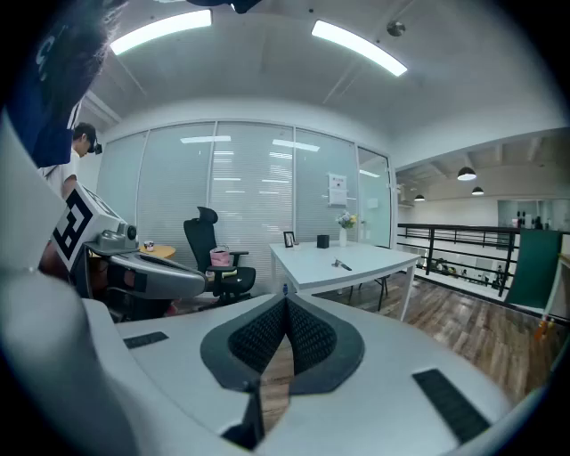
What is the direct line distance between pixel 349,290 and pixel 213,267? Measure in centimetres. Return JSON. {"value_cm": 181}
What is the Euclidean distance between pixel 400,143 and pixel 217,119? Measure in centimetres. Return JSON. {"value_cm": 322}
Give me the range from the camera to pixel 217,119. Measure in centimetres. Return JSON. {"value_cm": 140}
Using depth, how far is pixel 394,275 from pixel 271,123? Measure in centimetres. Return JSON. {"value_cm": 333}
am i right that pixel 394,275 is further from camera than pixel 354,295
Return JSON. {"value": true}
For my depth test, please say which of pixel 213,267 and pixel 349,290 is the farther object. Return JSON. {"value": "pixel 349,290"}
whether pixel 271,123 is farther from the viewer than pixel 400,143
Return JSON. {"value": false}
